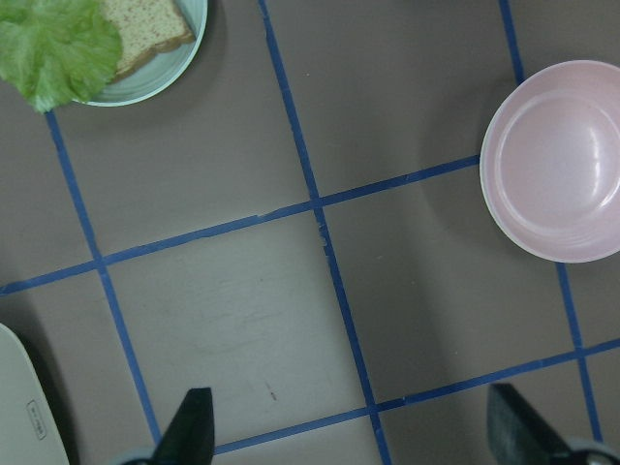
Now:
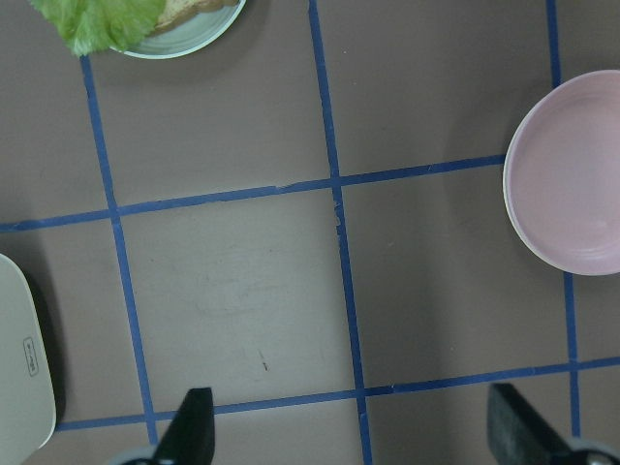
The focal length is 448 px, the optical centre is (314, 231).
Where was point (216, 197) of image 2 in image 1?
[200, 234]
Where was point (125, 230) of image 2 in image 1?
[113, 278]
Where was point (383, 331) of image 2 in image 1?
[384, 345]
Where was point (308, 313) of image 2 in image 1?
[308, 337]
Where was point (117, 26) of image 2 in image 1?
[77, 78]
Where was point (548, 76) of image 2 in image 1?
[511, 73]
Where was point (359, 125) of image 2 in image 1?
[332, 144]
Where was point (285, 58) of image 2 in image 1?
[249, 88]
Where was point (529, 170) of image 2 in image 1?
[507, 166]
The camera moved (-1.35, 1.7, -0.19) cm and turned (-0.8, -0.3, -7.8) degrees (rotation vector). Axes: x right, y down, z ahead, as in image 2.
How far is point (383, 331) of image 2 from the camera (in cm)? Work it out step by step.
Same point in image 1: (384, 345)
Lens distortion: small
With the camera's turn undone = (384, 345) rotated by (0.8, 0.3, 7.8) degrees = (370, 347)
Parallax in y = 347 - 331 = 16 px
Pixels from centre = 347 - 231 = 116 px
Depth = (focal length × move down - pixels from centre × move ahead) / parallax = (448 × 1.7 - 116 × (-0.19)) / 16 = (761.6 - (-22.04)) / 16 = 783.64 / 16 = 49.0 cm
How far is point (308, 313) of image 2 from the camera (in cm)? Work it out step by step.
Same point in image 1: (308, 337)
Lens distortion: small
With the camera's turn undone = (308, 337) rotated by (0.8, 0.3, 7.8) degrees = (296, 329)
Parallax in y = 329 - 313 = 16 px
Pixels from centre = 329 - 231 = 98 px
Depth = (focal length × move down - pixels from centre × move ahead) / parallax = (448 × 1.7 - 98 × (-0.19)) / 16 = (761.6 - (-18.62)) / 16 = 780.22 / 16 = 48.8 cm
